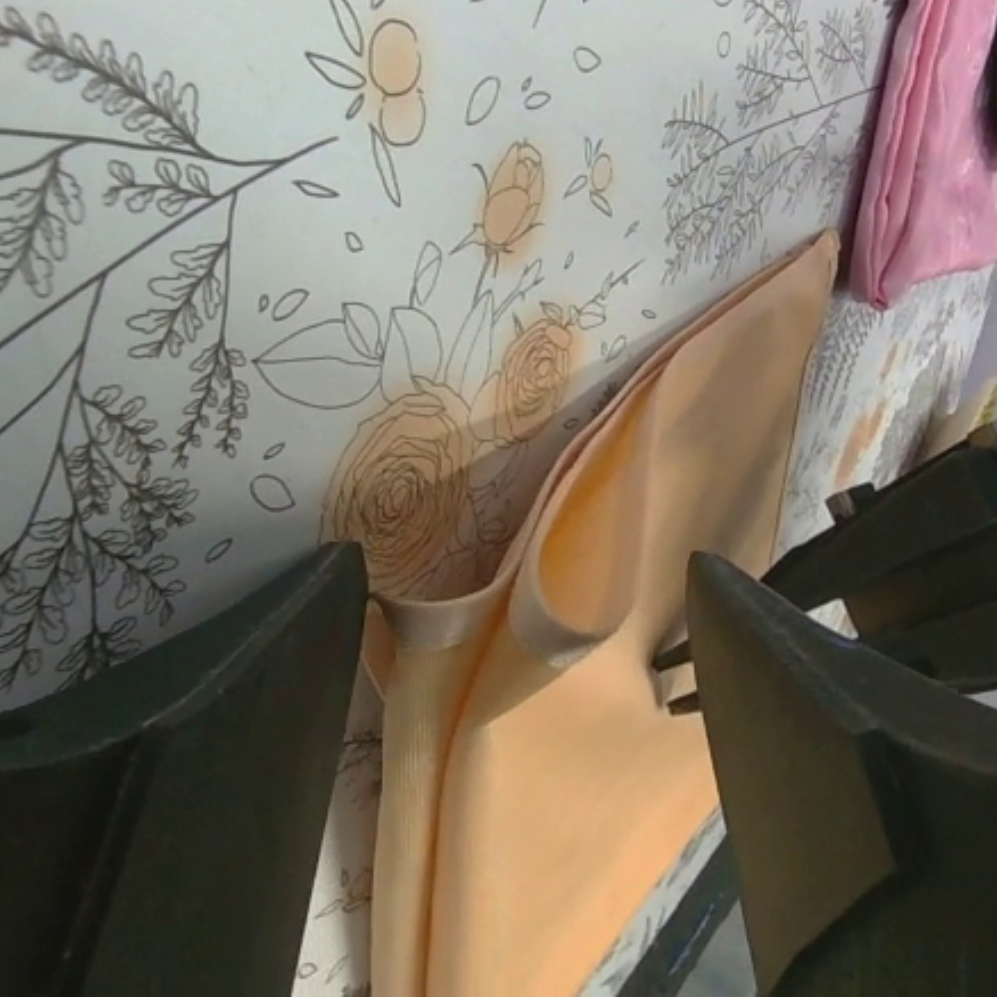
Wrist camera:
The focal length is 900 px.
Report the distance the cloth at (952,199) lies ahead of the fingertips along the gripper's heading. Report lengths in cm. Answer in a sentence. -> The approach depth from the fingertips to the cloth at (952,199) is about 28.5cm.
Should you shift left or right to be lined up with the cloth at (952,199)? Answer in a sentence. -> Measured against the claw, the cloth at (952,199) lies right.
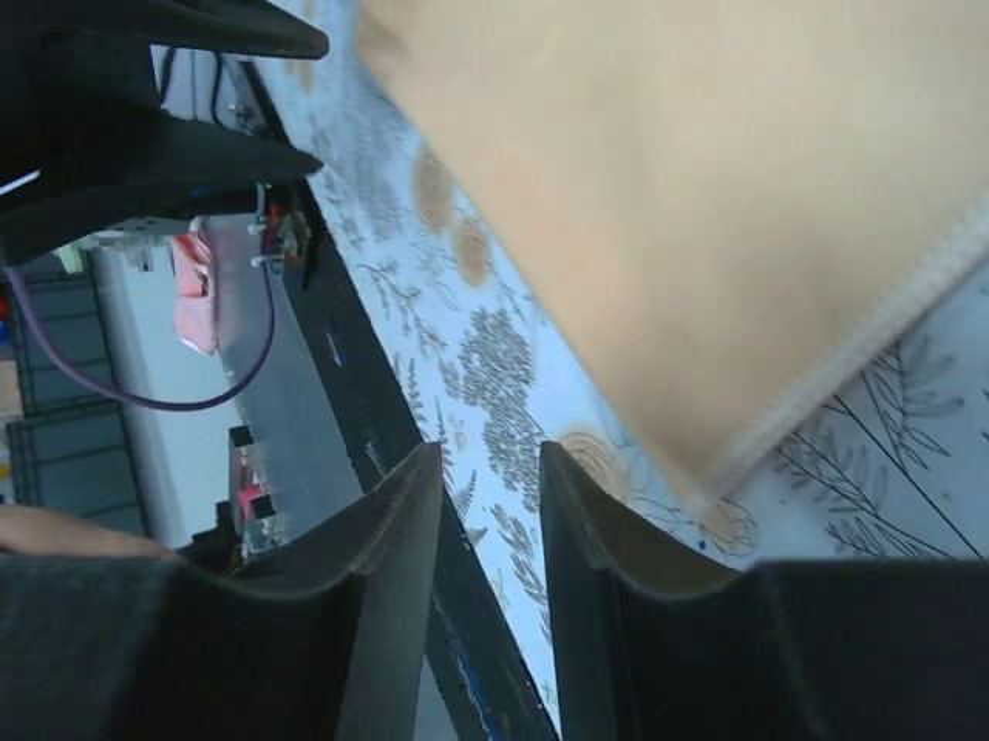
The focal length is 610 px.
Report the distance the cloth at (733,184) lies ahead of the fingertips along the gripper's heading. Report lengths in cm. Answer in a sentence. -> The approach depth from the fingertips to the cloth at (733,184) is about 4.4cm.
Should you shift left or right to be lined up with the cloth at (733,184)? Answer in a sentence. -> Measured against the claw, the cloth at (733,184) lies right.
